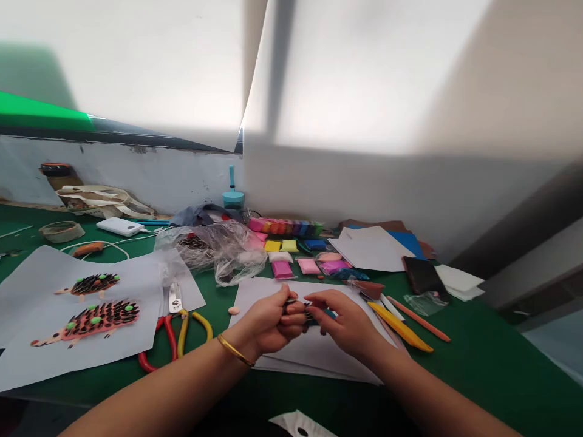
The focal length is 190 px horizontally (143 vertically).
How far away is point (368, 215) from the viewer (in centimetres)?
75.3

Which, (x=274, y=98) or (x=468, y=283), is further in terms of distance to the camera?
(x=468, y=283)

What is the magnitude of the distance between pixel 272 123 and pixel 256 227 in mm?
407

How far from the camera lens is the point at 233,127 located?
53.9 cm

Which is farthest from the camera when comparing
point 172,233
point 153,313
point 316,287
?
point 316,287

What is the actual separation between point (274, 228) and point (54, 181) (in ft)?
2.60

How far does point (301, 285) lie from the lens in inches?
18.94

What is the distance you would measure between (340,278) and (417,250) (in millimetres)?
350

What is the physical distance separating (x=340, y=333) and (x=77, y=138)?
97.3 cm

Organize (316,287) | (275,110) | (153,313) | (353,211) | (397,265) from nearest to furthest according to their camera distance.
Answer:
(153,313)
(316,287)
(275,110)
(397,265)
(353,211)

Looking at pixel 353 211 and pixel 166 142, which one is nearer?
pixel 166 142

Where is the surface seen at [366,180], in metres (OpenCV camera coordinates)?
(0.231, -0.160, 0.664)

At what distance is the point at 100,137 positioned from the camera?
53.2 cm

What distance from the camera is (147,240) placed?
1.876 ft

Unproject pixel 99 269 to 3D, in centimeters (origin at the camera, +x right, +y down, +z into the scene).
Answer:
(-43.7, 15.5, 37.7)

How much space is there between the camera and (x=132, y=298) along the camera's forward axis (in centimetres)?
35.0

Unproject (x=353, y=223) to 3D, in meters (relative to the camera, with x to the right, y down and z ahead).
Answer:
(0.223, 0.025, 0.759)

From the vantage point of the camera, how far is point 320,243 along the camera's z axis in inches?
25.77

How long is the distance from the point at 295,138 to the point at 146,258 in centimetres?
58.3

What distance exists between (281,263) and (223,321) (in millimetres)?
227

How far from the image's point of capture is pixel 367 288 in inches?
18.83

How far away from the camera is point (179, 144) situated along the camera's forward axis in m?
0.56

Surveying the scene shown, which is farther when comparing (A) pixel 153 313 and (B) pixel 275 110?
(B) pixel 275 110
